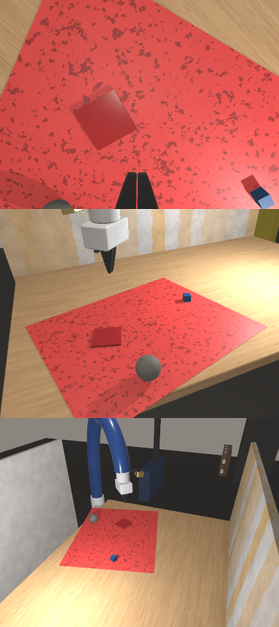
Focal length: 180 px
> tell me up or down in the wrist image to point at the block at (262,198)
Down.
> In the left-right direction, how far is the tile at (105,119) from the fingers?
50 mm left.
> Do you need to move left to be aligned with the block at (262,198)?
No.
